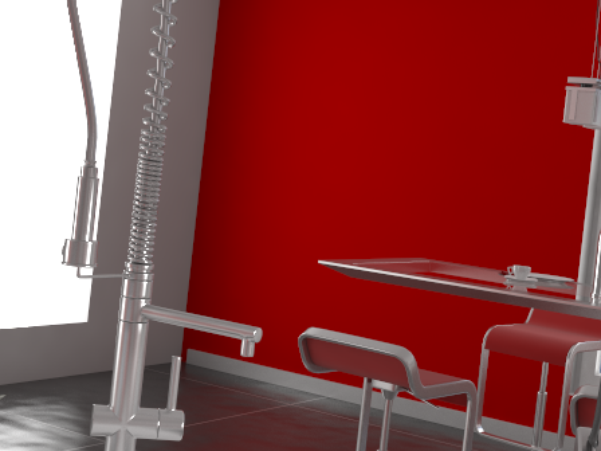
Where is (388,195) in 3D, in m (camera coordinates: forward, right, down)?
(6.76, 0.50, -0.17)

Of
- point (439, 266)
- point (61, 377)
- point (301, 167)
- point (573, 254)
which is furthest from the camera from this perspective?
point (301, 167)

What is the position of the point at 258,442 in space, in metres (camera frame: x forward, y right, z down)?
(5.67, -0.20, 1.02)

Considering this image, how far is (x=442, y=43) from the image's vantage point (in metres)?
6.58

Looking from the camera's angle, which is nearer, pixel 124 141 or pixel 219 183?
pixel 124 141

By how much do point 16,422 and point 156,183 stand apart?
4.21m

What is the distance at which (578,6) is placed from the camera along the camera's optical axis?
6165 mm

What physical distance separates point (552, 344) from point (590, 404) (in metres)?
1.76

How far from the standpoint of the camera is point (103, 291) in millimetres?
6858

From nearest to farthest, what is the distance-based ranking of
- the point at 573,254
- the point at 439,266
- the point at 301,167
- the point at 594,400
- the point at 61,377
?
the point at 594,400, the point at 439,266, the point at 573,254, the point at 61,377, the point at 301,167

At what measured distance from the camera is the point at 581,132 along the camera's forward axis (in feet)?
20.2

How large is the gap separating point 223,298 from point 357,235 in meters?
1.03

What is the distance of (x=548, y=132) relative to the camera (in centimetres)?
625

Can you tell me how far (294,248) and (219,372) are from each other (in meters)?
0.92

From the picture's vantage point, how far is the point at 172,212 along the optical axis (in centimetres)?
729

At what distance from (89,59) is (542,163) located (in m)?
2.62

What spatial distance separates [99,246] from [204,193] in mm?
927

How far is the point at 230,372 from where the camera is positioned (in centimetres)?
731

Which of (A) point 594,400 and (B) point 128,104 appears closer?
(A) point 594,400

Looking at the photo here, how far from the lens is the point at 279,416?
20.6 ft

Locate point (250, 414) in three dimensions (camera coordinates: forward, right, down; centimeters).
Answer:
(625, -26, 98)

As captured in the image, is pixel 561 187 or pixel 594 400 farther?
pixel 561 187

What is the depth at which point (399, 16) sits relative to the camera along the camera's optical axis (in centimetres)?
673
